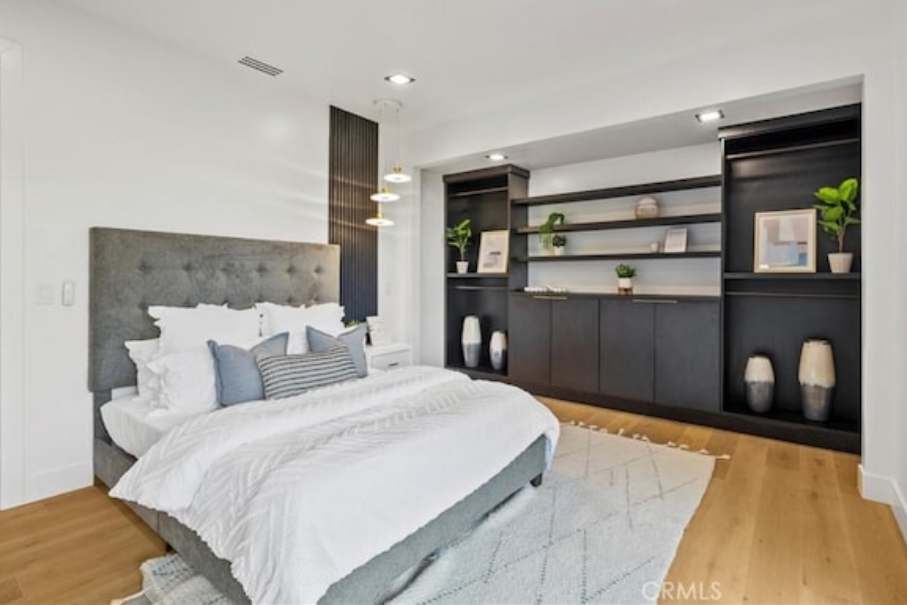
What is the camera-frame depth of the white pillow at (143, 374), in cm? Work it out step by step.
Edges: (142, 339), (148, 403)
Real span across the view ~ 37.0 cm
Span in pixels = sqrt((148 - 142)**2 + (403 - 339)**2) = 64 px
Focal length ~ 460 px
Depth = focal length * real span / span in pixels = 460 * 37.0 / 64 = 265.9 cm
